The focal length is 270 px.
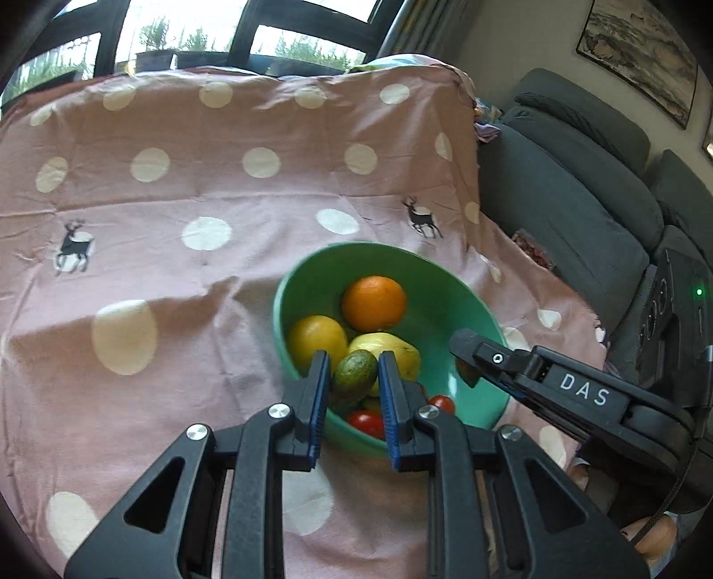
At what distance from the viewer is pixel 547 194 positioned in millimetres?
566

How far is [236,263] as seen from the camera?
290 millimetres

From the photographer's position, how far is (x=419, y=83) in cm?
48.5

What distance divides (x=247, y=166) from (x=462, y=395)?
0.46 meters

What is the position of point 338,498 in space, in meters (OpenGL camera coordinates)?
(-0.012, -0.132, -0.137)

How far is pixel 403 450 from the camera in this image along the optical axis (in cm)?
6.9

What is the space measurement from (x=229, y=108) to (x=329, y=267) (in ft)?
1.33

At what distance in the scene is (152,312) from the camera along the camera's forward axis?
0.19 m

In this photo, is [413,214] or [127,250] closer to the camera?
[127,250]

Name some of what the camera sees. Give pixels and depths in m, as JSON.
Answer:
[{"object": "small green avocado", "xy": [354, 377], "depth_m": 0.117}, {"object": "yellow citrus", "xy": [316, 340], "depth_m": 0.206}, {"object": "green bowl", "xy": [472, 307], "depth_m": 0.263}, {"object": "pink cloth", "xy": [178, 267], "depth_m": 0.259}, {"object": "grey sofa", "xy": [579, 178], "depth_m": 0.562}]

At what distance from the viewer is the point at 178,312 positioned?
201 mm

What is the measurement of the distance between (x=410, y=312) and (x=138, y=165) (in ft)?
1.52

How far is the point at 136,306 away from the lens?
180 mm

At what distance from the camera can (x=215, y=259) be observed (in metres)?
0.29

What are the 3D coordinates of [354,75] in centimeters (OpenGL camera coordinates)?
(-0.6, 50.8, -49.5)

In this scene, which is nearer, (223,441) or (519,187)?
(223,441)

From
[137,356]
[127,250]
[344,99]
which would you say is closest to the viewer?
[137,356]

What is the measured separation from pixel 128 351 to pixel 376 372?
21.0 cm
